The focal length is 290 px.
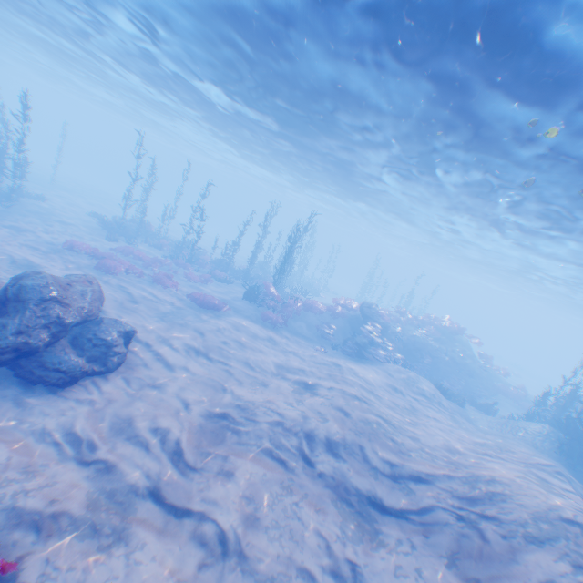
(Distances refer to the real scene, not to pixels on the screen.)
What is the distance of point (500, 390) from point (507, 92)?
24.7 meters

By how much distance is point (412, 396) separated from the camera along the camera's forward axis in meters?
15.4

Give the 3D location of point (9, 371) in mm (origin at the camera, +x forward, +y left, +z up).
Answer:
(7742, 7488, -2117)

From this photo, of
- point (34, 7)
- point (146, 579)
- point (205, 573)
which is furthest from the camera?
point (34, 7)

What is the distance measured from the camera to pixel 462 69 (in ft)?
28.9

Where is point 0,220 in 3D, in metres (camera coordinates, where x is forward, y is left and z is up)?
(17.42, 17.39, 4.22)

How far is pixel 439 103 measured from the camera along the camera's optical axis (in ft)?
35.4

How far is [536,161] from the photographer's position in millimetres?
11797

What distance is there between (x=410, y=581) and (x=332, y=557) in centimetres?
155

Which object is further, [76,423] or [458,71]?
[458,71]

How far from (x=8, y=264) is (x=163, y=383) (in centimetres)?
988

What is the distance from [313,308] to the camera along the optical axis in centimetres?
2212

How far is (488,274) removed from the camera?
160ft

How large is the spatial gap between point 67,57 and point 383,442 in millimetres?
40397

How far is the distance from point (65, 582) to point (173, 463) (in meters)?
2.54

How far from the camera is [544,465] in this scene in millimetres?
10008

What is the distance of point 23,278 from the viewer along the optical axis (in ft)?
27.0

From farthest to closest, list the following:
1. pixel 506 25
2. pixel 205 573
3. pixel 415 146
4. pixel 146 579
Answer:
pixel 415 146 > pixel 506 25 > pixel 205 573 > pixel 146 579

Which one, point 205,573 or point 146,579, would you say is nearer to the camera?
point 146,579

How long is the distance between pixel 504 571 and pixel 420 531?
1.66m

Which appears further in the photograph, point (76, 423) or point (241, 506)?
point (76, 423)

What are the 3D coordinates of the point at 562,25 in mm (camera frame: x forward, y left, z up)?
(6426, -5974, 5853)

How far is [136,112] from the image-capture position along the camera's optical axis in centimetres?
4097
